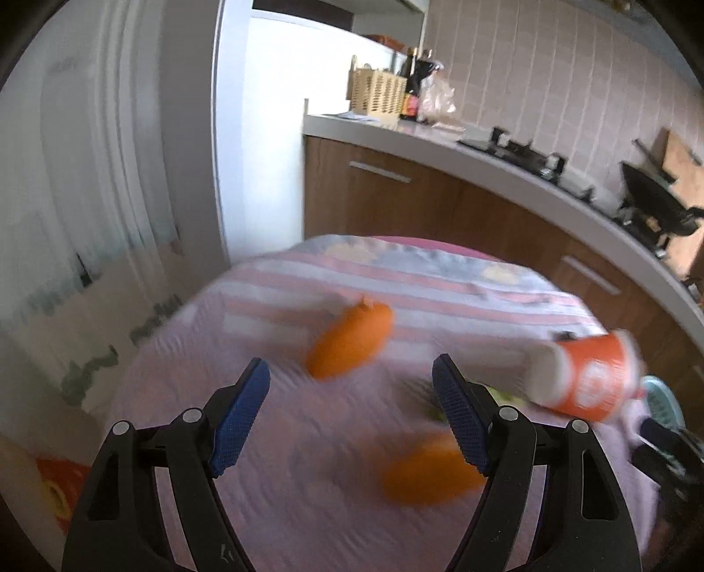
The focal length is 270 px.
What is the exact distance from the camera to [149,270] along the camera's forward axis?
28.13 inches

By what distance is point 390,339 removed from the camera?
0.716 feet

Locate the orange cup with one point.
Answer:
(590,379)

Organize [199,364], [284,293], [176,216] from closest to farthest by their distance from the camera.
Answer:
[199,364] < [284,293] < [176,216]

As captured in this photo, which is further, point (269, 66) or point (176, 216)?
point (176, 216)

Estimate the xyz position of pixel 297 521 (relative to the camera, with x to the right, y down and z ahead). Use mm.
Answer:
(-31, 132, 111)

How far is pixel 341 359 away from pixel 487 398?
0.108 meters

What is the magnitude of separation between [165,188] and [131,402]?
0.747m

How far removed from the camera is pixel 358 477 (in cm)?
13.7

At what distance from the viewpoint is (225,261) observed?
0.601 metres

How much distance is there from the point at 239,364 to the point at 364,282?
13.8cm

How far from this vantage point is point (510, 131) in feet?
2.398

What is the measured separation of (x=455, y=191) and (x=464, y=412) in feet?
1.545

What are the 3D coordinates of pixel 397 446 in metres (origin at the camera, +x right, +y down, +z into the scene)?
(0.029, 0.102, 0.155)

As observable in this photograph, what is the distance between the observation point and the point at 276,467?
13.4 cm

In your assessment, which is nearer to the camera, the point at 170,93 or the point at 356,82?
the point at 170,93

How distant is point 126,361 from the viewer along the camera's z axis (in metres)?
0.737

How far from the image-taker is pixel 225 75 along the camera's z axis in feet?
1.085
